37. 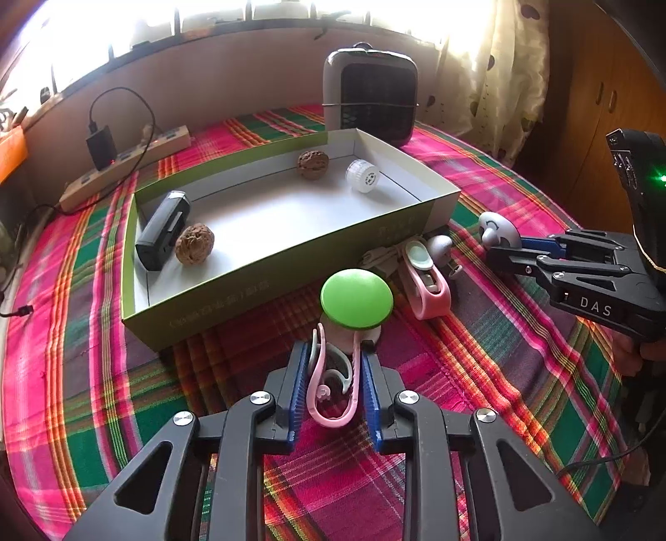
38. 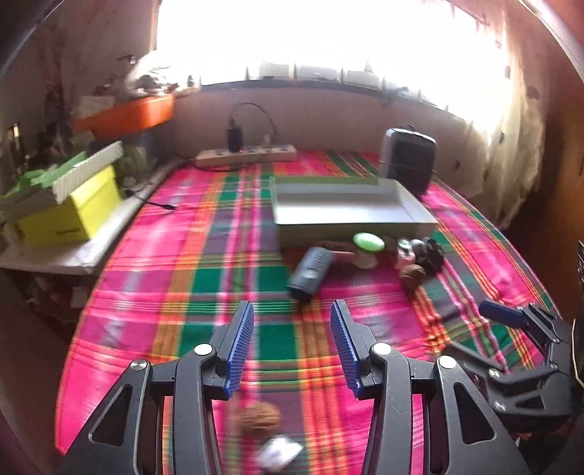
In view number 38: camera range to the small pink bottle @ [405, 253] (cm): 26.1
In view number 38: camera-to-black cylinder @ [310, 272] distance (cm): 22.6
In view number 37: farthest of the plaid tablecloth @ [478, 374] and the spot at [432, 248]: spot at [432, 248]
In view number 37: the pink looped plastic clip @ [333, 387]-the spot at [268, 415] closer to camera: spot at [268, 415]
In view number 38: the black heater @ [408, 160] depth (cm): 37.8
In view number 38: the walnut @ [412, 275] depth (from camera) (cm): 22.4
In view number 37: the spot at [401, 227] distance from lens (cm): 16.4
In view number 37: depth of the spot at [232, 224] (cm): 18.9
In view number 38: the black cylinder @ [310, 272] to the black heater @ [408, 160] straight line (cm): 32.7
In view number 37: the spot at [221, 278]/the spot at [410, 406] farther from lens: spot at [221, 278]
